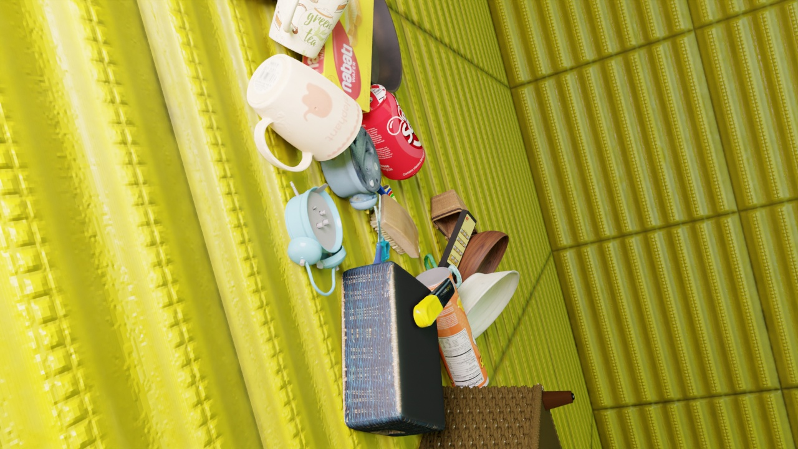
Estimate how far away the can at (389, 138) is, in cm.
85.2
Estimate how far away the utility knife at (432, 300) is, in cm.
75.4
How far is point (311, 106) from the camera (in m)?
0.57
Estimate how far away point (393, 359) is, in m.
0.67
